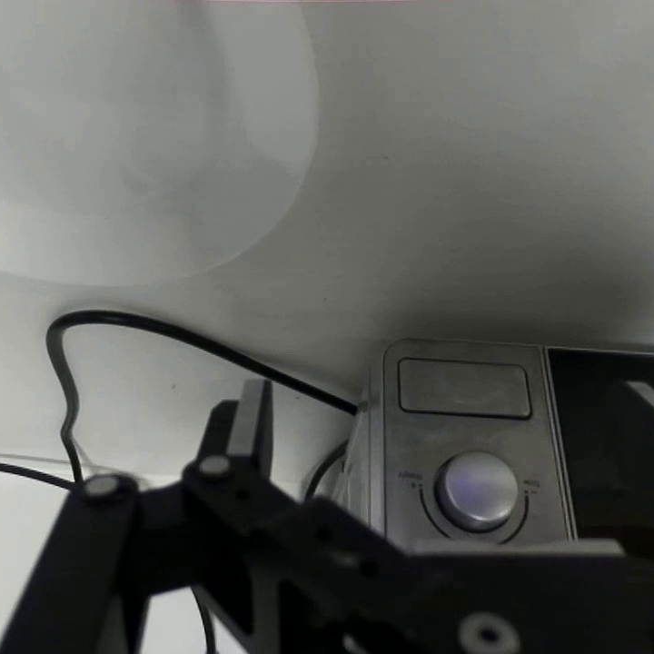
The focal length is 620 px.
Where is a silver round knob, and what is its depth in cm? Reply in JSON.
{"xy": [477, 492], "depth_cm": 25.1}
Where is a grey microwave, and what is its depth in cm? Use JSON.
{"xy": [459, 387], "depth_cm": 28.5}
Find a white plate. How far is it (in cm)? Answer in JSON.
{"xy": [105, 219], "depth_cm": 24.7}
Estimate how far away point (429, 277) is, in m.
0.28
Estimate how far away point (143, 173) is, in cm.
22.7
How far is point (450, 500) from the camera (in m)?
0.25
